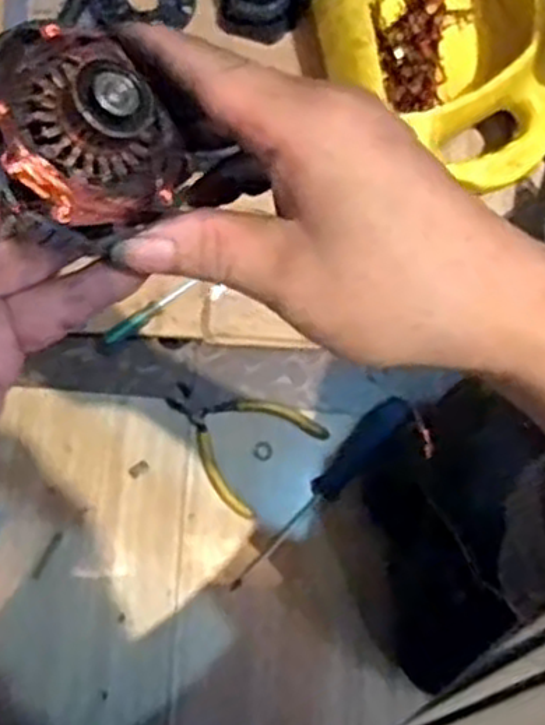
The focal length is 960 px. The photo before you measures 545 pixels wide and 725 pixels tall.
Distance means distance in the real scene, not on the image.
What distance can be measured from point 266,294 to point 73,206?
0.212 feet

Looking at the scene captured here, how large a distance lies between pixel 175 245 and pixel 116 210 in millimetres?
21

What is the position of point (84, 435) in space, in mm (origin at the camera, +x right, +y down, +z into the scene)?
(-154, 58, 774)

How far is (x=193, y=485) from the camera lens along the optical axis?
0.78 m

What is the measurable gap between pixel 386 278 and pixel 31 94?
0.12 meters

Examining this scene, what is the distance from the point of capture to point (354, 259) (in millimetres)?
275

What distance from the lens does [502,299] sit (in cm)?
27.9

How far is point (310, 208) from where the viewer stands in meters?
0.28

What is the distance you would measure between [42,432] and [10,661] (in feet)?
0.57

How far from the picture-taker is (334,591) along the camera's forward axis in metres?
0.78

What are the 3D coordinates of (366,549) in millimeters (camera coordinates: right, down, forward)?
(71, 145, 778)

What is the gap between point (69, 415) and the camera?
2.544ft

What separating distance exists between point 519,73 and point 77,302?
593 mm

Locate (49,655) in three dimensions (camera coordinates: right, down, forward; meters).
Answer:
(-0.171, 0.222, 0.731)

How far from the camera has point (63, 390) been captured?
30.82 inches

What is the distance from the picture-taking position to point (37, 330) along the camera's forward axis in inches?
12.23

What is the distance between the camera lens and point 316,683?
76.5 cm
